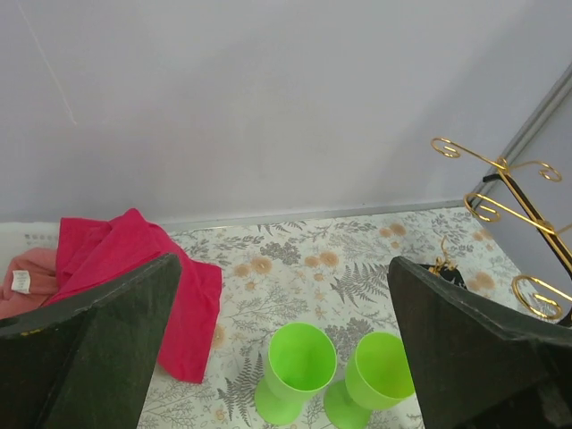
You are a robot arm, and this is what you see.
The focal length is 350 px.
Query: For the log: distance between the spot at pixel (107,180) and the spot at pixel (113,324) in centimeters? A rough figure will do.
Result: approx. 59cm
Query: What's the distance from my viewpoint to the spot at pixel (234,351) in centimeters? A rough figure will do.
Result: approx. 56cm
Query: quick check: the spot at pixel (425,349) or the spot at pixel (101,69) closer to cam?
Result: the spot at pixel (425,349)
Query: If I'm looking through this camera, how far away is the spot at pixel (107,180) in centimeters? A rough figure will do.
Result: approx. 61cm
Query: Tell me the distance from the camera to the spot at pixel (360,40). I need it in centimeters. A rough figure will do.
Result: approx. 55cm
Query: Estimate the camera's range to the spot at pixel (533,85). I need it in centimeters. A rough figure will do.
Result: approx. 74cm
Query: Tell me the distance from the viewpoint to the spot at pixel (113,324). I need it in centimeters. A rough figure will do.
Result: approx. 9cm
